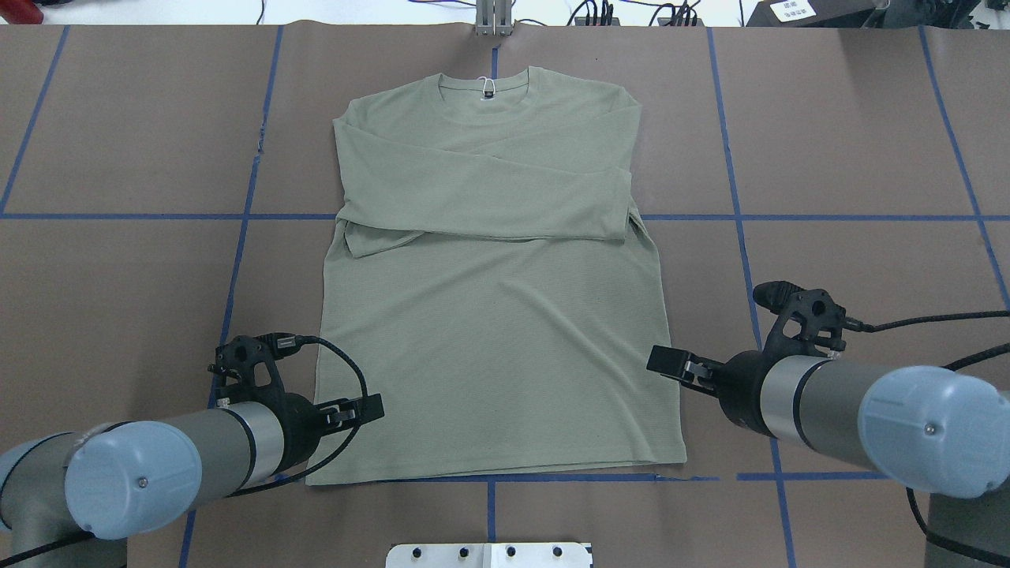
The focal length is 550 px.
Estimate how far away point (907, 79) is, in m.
1.005
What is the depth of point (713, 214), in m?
0.902
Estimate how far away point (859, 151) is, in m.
0.950
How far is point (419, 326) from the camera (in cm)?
83.2
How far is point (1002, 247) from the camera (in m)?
0.894
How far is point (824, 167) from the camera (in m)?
0.938
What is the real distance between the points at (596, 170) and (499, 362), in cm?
35.8
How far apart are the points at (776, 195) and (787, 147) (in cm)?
9.5
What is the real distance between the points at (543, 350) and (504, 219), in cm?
22.0
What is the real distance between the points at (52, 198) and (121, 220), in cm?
12.3
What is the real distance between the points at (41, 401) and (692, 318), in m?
0.955
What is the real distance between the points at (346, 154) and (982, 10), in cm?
136.5
